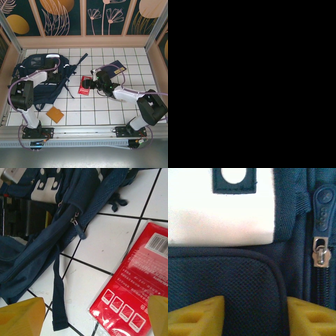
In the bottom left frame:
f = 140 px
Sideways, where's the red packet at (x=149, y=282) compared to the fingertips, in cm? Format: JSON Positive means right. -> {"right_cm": 6.9}
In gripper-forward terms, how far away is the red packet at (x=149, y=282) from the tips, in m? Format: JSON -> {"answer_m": 0.072}
